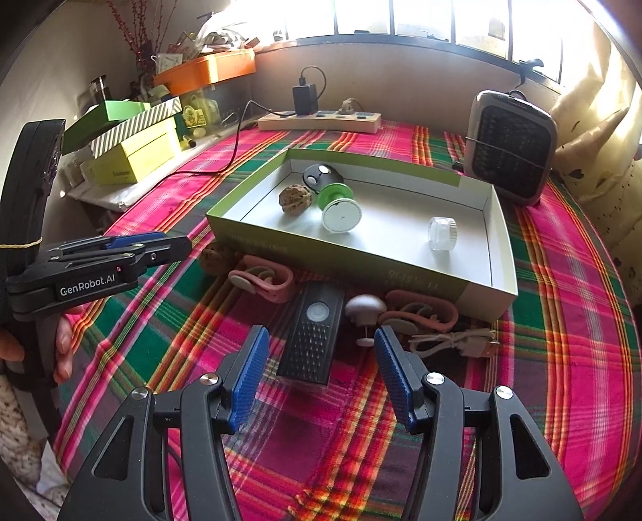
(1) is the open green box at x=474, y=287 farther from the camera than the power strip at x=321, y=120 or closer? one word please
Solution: closer
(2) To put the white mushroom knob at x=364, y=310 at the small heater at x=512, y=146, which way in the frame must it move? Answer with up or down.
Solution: up
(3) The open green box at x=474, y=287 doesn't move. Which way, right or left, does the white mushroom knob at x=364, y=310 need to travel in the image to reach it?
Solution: right
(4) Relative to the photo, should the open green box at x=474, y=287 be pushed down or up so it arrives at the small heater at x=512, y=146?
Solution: up
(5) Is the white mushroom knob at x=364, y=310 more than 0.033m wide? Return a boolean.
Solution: false
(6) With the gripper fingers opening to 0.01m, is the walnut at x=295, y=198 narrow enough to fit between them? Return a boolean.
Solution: false
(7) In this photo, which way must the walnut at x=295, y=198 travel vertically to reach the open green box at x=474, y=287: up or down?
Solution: down
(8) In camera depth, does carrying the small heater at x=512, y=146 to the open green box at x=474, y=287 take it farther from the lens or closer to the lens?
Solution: closer
